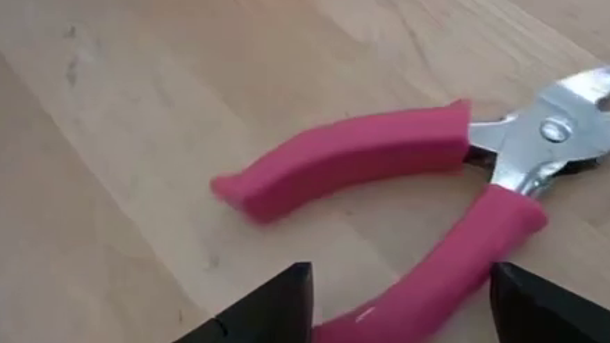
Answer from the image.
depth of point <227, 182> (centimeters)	12.4
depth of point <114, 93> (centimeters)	15.6
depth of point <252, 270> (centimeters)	12.2
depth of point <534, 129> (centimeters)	10.9
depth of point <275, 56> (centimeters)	15.0
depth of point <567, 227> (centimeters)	10.9
